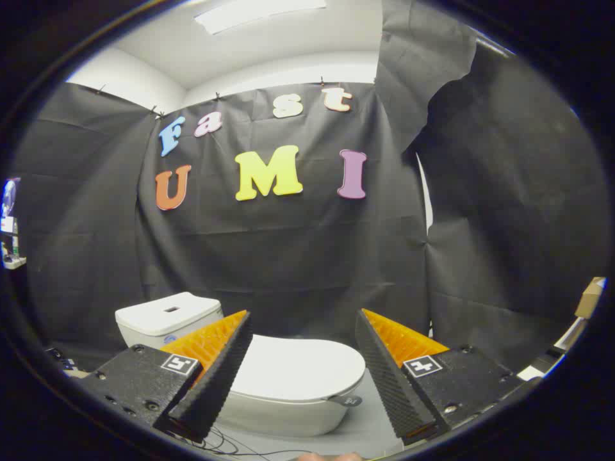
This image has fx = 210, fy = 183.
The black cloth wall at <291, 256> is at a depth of 43.2 inches.
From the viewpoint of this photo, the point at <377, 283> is 40.2 inches away.
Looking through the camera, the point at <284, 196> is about 42.9 inches away.
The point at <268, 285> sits 43.7 inches from the camera.
